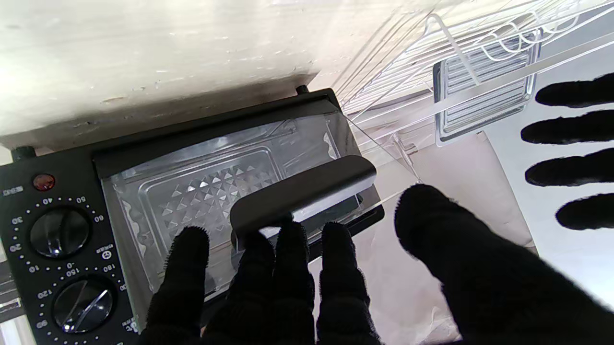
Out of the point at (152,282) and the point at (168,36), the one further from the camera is the point at (152,282).
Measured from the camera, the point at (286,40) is 8.7in away.
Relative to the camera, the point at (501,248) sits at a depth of 2.4in.
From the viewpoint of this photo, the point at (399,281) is 26.1in away.
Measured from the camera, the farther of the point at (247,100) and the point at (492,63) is the point at (492,63).
